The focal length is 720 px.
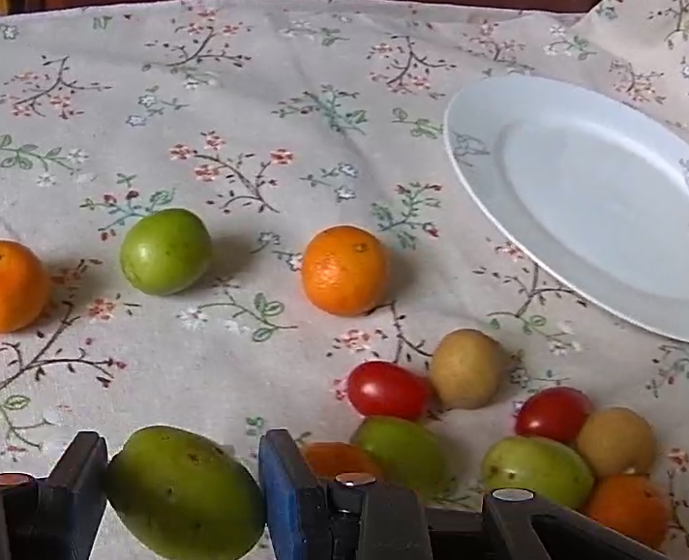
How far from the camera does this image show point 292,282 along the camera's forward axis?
0.901 feet

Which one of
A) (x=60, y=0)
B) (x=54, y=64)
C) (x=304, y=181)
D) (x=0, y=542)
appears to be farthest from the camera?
(x=60, y=0)

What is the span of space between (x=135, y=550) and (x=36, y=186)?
0.166m

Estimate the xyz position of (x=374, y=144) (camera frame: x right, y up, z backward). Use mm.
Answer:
(16, 66, -354)

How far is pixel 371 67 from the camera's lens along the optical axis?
0.405 meters

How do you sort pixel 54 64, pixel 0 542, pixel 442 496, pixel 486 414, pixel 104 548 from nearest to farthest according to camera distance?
pixel 0 542 < pixel 104 548 < pixel 442 496 < pixel 486 414 < pixel 54 64

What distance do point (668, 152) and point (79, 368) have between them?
362 mm

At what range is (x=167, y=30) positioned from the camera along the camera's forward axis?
38.3 centimetres

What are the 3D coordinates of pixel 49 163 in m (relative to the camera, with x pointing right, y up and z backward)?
(-0.126, 0.051, -0.290)

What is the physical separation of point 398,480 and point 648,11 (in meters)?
0.438

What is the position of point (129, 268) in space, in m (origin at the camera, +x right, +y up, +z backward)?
(-0.074, 0.004, -0.240)

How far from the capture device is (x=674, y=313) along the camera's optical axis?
0.303m

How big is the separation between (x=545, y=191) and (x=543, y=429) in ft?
0.506

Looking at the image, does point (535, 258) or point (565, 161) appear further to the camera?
point (565, 161)

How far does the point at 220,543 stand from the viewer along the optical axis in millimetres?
135

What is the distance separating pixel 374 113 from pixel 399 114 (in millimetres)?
14

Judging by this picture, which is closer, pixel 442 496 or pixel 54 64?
pixel 442 496

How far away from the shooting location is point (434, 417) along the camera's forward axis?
0.800ft

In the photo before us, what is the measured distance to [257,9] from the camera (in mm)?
413

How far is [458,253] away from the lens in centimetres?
30.9

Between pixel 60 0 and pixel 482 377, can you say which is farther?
pixel 60 0

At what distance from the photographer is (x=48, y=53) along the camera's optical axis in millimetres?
348

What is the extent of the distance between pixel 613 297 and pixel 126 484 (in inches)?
8.98
